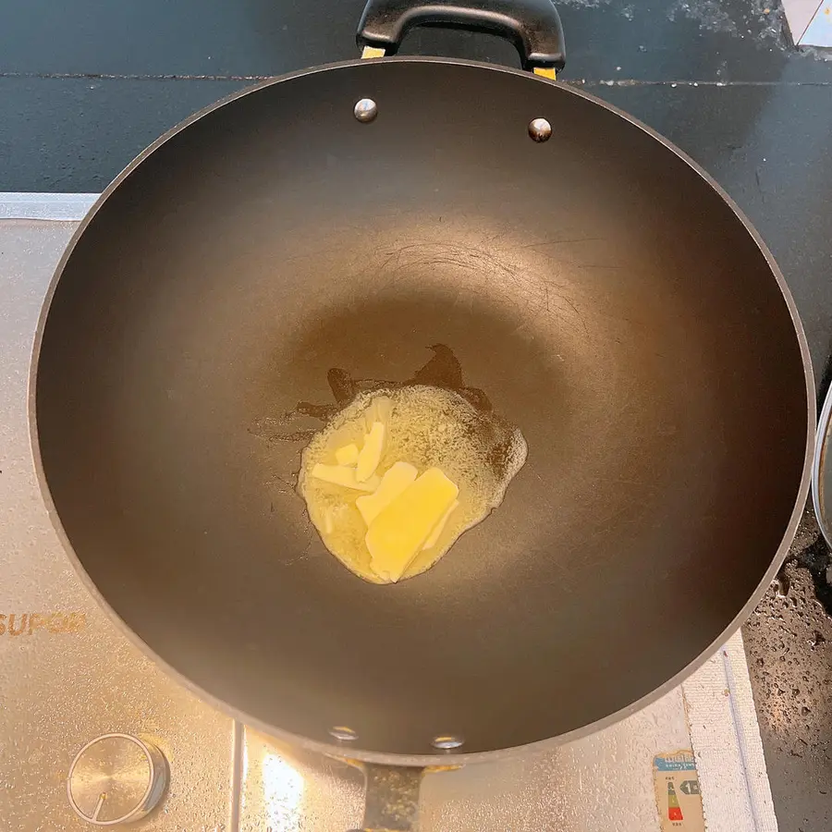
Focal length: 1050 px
Euclidean distance the melted butter at [421, 447] to the wok rim at [382, 754]:
0.171 m
the melted butter - width:
0.085 m
the butter slice at [409, 523] end-to-end length:
0.055 m
width of the wok rim:
0.293 m
width of the round knob at [116, 779]:
0.042 m
larger camera distance the wok rim or the melted butter:
the melted butter
the butter slice at [409, 523] span across:
0.023 m
